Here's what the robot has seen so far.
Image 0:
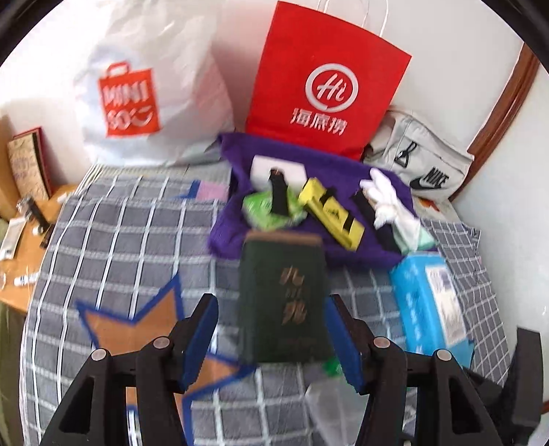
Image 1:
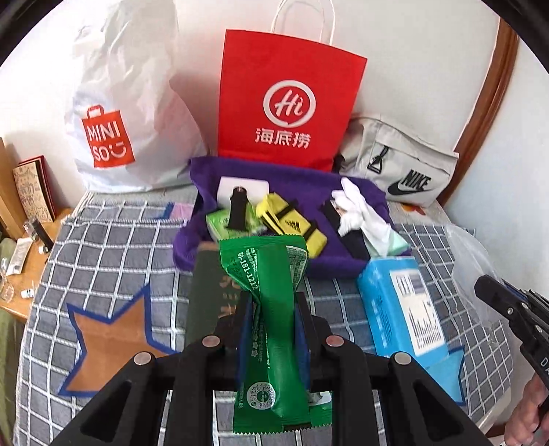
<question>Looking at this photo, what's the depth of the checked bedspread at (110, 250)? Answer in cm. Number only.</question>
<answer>26.3</answer>
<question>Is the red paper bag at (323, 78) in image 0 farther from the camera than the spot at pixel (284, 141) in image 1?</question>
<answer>no</answer>
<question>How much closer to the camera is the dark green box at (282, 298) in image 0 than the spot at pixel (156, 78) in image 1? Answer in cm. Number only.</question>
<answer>3.8</answer>
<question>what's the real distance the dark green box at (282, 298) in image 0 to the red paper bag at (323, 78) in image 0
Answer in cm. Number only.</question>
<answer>30.9</answer>
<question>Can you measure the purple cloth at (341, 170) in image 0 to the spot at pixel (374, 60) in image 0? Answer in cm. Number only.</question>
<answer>21.5</answer>
